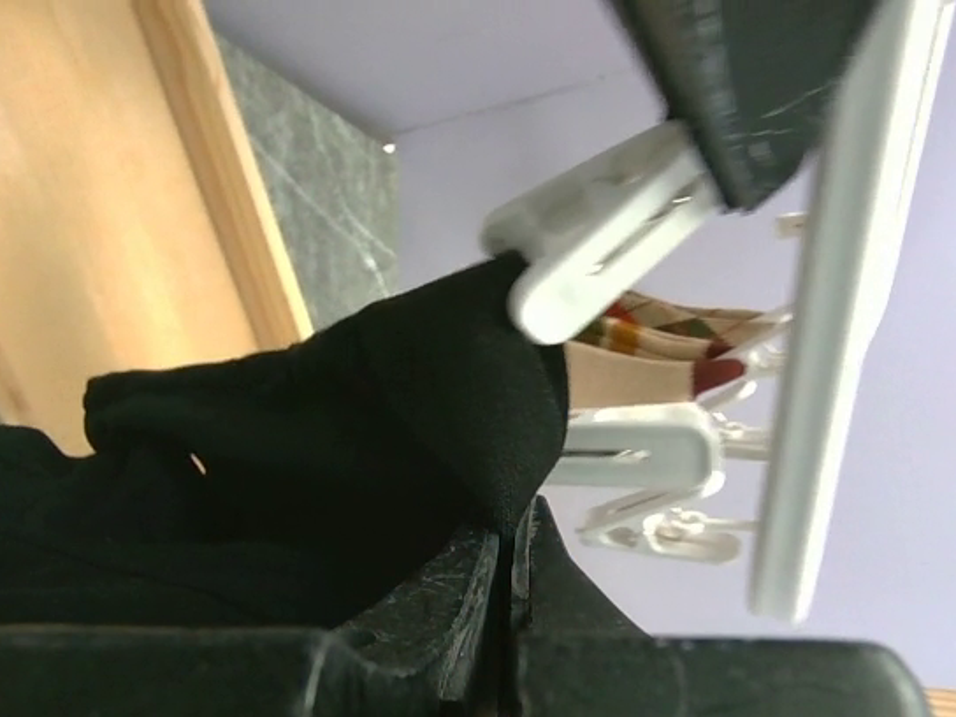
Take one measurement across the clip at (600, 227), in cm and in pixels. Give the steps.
Physical span ~ 2.3 cm
Endpoints: (570, 170), (631, 285)
Span in pixels = sqrt((631 - 570)**2 + (285 - 170)**2) = 130 px
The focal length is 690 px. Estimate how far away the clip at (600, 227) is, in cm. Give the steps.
Distance = focal length * physical span / span in pixels = 690 * 2.3 / 130 = 12.2 cm
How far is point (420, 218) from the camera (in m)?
0.753
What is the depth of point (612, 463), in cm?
15.9
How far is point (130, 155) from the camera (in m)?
0.473
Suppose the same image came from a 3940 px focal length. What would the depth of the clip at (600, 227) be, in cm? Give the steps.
Distance = focal length * physical span / span in pixels = 3940 * 2.3 / 130 = 69.7 cm
